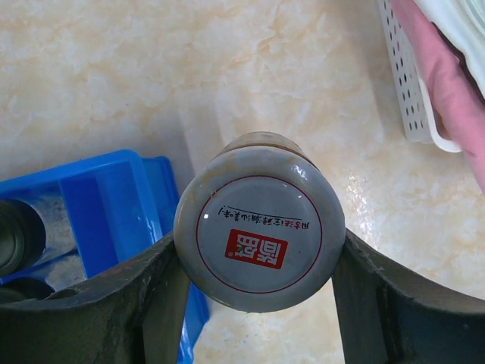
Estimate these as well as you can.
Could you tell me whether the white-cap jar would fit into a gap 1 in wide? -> no
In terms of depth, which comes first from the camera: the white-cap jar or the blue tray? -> Looks like the white-cap jar.
